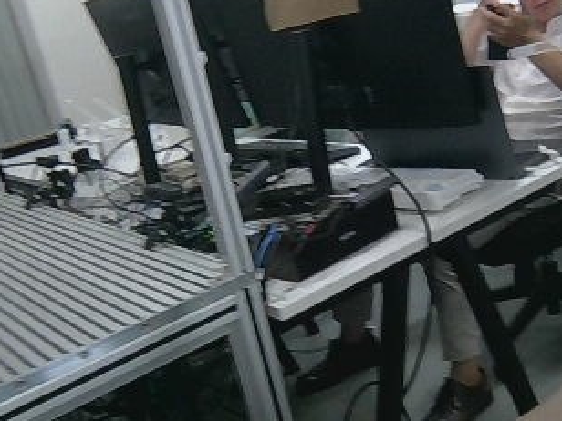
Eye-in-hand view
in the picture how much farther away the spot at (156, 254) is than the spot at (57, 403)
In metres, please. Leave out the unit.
0.34
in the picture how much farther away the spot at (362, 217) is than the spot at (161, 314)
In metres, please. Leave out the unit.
0.25
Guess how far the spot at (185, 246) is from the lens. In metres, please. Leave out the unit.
1.46
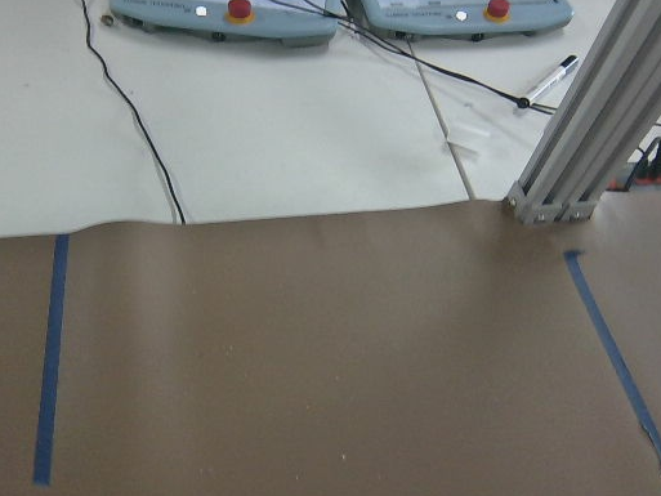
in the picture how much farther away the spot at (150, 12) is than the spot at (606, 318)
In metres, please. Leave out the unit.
0.29
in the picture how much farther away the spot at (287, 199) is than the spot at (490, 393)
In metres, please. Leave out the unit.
0.22
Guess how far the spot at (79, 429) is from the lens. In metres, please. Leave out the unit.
0.37
